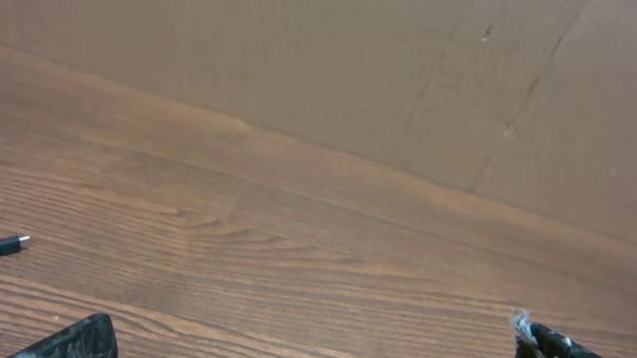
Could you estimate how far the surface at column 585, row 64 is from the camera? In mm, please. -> 570 mm.
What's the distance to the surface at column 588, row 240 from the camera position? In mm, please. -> 644 mm.
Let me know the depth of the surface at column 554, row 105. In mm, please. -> 598 mm.
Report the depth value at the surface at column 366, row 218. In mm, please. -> 483 mm.
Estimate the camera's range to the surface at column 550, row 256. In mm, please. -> 553 mm.
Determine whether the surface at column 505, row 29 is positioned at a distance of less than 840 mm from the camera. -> Yes.
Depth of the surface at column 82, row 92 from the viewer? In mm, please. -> 528 mm.
